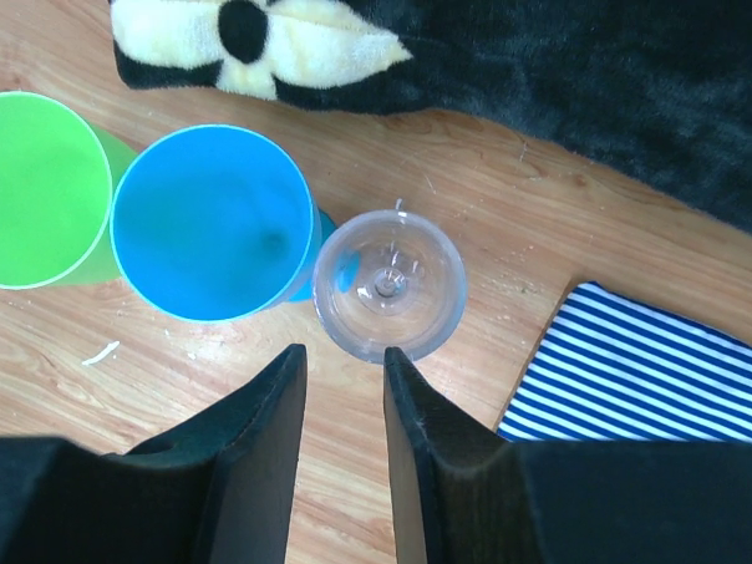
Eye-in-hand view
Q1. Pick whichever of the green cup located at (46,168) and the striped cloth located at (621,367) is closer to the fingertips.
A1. Pretty sure it's the green cup.

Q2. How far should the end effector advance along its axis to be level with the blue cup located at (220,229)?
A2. Close to 119mm.

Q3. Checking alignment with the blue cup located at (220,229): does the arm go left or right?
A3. Left, as far as I can tell.

